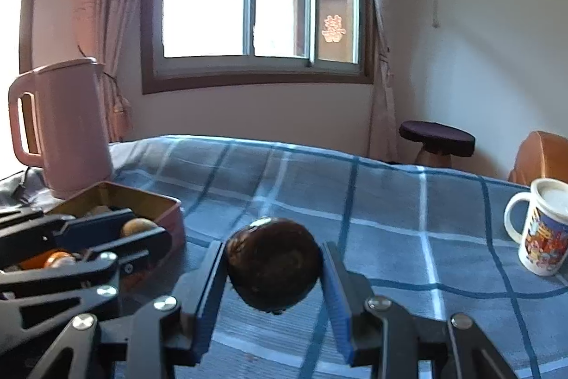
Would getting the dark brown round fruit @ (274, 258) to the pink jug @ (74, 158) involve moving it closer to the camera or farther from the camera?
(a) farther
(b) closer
a
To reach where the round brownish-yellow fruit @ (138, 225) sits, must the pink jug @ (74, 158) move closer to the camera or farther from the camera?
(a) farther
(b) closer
b
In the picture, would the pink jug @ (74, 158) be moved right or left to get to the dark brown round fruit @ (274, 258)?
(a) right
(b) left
a
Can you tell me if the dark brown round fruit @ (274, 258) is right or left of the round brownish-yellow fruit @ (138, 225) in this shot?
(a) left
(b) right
b
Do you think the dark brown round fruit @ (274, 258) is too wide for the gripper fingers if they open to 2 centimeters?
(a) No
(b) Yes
b
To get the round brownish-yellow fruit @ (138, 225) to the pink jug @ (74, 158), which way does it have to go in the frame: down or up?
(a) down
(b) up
b
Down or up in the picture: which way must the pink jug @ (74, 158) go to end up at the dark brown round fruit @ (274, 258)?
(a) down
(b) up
a
